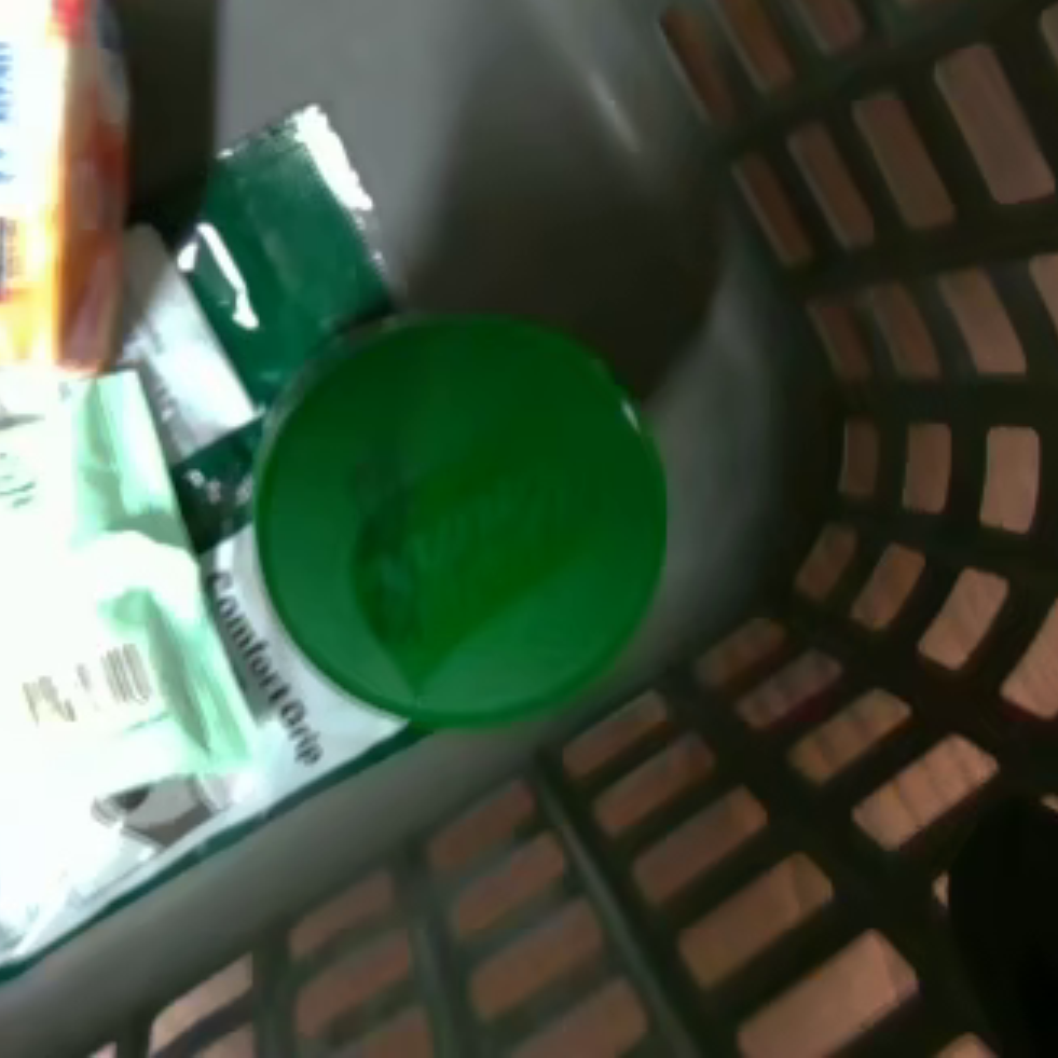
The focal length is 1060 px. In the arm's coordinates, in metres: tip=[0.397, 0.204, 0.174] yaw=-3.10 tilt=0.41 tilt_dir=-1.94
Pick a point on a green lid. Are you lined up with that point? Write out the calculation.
Green lid: at (464, 490)
Spot straight below the gripper: (386, 663)
Gap right in the image ≈ 0.011 m
Gap up in the image ≈ 0.027 m
Image right, in the arm's axes = (cos(yaw), sin(yaw)) = (cos(-3.10), sin(-3.10)) = (-0.999, -0.042)
Image up, in the arm's axes = (-sin(yaw), cos(yaw)) = (0.042, -0.999)
Move = gap right × image right + gap up × image up = 0.011 × (-0.999, -0.042) + 0.027 × (0.042, -0.999) = (-0.010, -0.027) m
Goal = tip + move = (0.397, 0.204) + (-0.010, -0.027) = (0.387, 0.177) m
Length of the move = √((-0.010)² + (-0.027)²) = 0.029 m
Lined up (within 0.02 m)? 0.029 ≥ 0.02, so no
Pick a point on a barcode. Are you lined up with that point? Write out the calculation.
Barcode: at (105, 687)
Spot straight below the gripper: (386, 663)
Gap right in the image ≈ -0.051 m
Gap up in the image ≈ -0.019 m
Image right, in the arm's axes = (cos(yaw), sin(yaw)) = (cos(-3.10), sin(-3.10)) = (-0.999, -0.042)
Image up, in the arm's axes = (-sin(yaw), cos(yaw)) = (0.042, -0.999)
Move = gap right × image right + gap up × image up = -0.051 × (-0.999, -0.042) + (-0.019) × (0.042, -0.999) = (0.050, 0.021) m
Goal = tip + move = (0.397, 0.204) + (0.050, 0.021) = (0.447, 0.225) m
Length of the move = √(0.050² + 0.021²) = 0.054 m
Lined up (within 0.02 m)? 0.054 ≥ 0.02, so no
